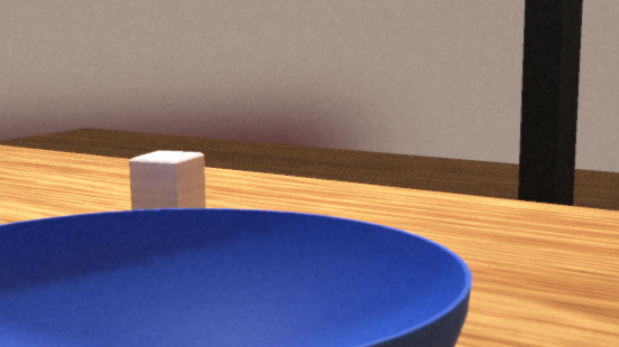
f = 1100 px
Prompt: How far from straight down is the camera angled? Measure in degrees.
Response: 80

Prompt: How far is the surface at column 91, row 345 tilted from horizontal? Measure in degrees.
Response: 35

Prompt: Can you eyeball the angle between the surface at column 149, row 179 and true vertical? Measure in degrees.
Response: 0

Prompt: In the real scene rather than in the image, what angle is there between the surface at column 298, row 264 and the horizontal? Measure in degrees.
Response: 64

